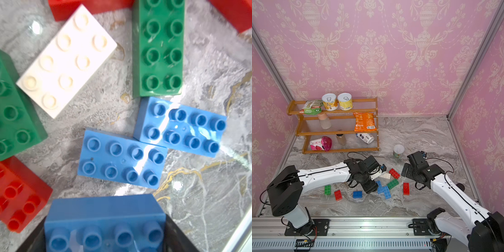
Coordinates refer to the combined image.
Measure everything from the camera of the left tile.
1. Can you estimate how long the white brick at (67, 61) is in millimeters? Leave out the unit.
63
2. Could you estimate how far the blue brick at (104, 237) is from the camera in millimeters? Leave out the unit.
81
